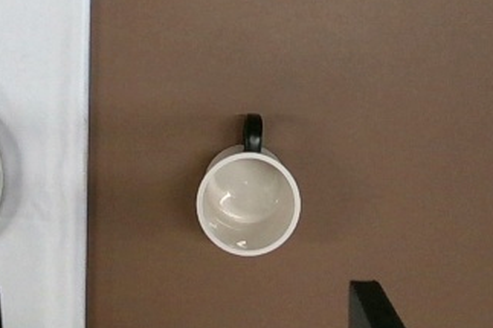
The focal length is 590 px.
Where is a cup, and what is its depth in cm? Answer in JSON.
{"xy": [249, 202], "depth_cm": 61.2}
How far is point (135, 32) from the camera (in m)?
0.615
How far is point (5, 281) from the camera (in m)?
0.628
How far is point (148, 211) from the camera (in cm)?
62.2
